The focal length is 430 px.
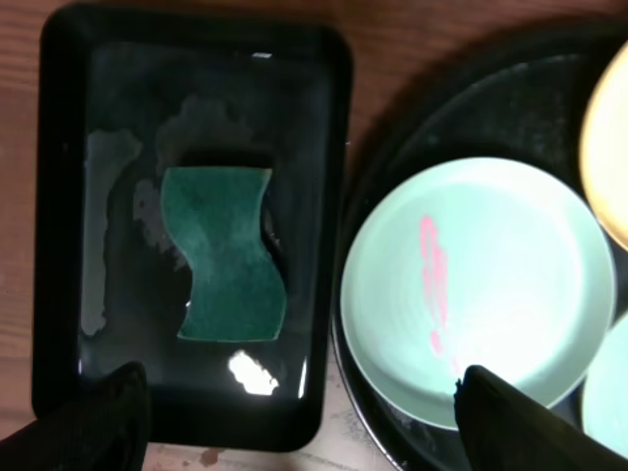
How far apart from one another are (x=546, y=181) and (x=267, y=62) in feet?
0.666

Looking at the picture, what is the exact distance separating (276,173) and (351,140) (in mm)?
57

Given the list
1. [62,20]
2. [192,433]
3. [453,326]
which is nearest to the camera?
[62,20]

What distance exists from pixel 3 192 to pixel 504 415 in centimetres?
33.7

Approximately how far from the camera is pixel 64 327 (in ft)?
0.956

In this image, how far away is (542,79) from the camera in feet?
0.967

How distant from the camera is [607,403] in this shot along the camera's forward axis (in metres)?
0.314

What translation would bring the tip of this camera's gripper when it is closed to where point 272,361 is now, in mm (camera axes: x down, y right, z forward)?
(58, -27, 212)

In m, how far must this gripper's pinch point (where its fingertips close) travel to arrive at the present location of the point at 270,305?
0.184

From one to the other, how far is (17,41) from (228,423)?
302 mm

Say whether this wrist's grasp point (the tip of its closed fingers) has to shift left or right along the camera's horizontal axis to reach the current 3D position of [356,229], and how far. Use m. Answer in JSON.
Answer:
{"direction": "right", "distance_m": 0.032}

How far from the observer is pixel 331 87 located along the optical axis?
292mm

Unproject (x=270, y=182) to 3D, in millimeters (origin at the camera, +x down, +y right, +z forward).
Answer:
(-37, -31, 297)

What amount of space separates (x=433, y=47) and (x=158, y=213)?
224 millimetres

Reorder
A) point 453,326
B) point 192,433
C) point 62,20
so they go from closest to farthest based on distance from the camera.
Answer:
point 62,20 → point 192,433 → point 453,326

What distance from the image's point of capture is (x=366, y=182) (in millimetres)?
287

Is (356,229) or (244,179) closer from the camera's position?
(244,179)

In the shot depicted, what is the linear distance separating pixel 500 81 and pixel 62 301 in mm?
339

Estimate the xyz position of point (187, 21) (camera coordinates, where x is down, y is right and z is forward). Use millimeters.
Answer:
(-134, -79, 263)

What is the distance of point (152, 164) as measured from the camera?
293 mm

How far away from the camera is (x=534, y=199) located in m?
0.295

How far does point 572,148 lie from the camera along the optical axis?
0.300 meters

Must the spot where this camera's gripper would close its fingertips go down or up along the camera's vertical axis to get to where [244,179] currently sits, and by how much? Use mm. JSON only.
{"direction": "up", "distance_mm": 69}

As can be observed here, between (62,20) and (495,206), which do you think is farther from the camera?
(495,206)

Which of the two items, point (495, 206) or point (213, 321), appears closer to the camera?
point (213, 321)

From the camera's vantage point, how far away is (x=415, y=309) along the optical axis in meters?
0.304

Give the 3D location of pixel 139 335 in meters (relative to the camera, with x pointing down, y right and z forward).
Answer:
(0.072, -0.126, 0.302)
